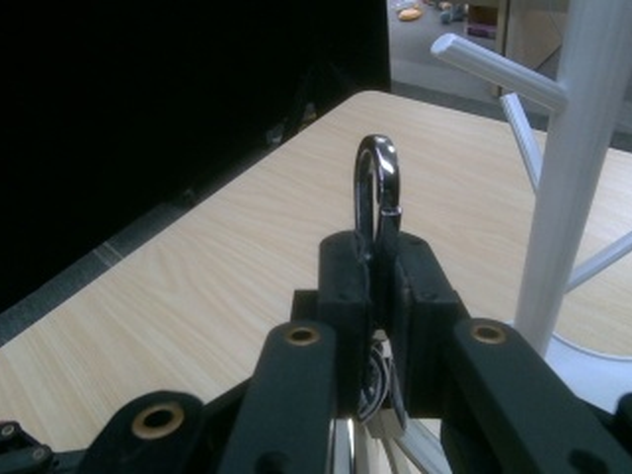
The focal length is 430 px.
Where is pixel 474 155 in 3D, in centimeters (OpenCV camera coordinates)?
(16.1, -8.3, 42.7)

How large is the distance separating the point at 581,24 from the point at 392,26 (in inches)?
103.38

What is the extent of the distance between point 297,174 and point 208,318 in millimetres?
189

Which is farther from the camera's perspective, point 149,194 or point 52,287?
point 52,287

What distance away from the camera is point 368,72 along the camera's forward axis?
4.476 ft

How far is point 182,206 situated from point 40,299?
0.517m

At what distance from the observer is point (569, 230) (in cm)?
16.6

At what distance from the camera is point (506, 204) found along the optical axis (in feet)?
1.209

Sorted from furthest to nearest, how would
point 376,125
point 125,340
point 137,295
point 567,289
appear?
point 376,125, point 137,295, point 125,340, point 567,289

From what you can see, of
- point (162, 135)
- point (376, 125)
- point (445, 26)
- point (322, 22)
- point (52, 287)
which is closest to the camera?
point (376, 125)

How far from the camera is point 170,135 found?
1152 mm

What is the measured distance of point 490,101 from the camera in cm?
170.6

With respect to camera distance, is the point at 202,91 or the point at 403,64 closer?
the point at 202,91

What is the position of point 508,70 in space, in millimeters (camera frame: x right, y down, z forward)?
(56, -49, 123)

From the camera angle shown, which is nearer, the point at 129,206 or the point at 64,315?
the point at 64,315

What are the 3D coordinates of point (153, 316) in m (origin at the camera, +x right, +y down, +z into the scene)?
(-0.135, 0.067, 0.362)

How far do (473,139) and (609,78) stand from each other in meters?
0.338

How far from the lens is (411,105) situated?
20.49 inches

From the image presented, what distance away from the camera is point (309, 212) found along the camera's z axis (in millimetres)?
416

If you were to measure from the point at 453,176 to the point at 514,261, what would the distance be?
0.116 metres

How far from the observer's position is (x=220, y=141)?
50.05 inches

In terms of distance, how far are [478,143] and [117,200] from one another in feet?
3.193

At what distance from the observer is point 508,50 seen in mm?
1604
